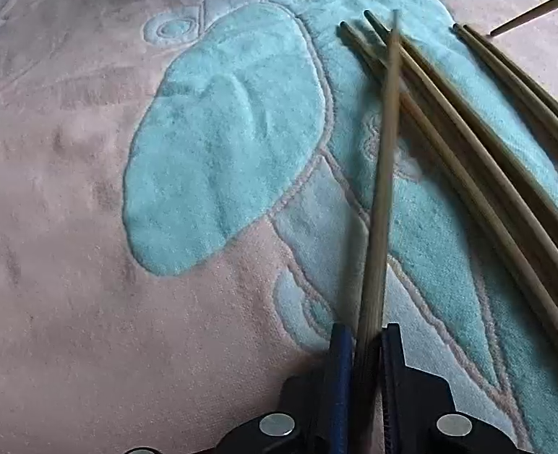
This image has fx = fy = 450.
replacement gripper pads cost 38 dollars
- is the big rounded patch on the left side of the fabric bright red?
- No, that patch is light blue-turquoise.
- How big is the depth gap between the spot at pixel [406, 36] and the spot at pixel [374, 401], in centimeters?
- 11.0 centimeters
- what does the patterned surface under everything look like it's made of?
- soft fabric
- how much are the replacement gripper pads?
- 38 dollars
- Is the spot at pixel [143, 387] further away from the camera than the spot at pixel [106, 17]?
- no
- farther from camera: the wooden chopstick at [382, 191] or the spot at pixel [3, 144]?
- the spot at pixel [3, 144]
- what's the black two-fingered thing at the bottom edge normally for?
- gripping and holding objects
